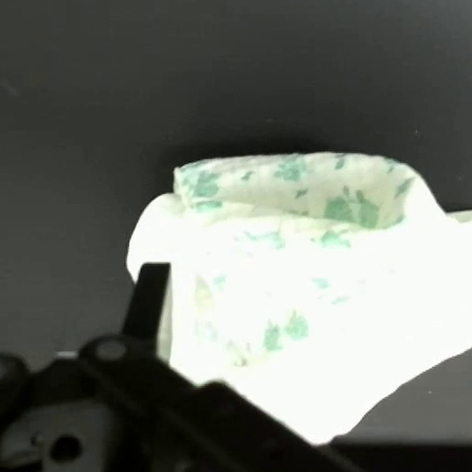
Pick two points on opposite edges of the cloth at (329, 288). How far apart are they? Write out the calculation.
True size ≈ 14.9 cm
Opposite edges: (155, 200), (457, 353)
Size in pixels = √((457 − 155)² + (353 − 200)²) = 339 px
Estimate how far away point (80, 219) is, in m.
0.35
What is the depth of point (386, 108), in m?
0.30
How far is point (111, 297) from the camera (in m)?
0.37
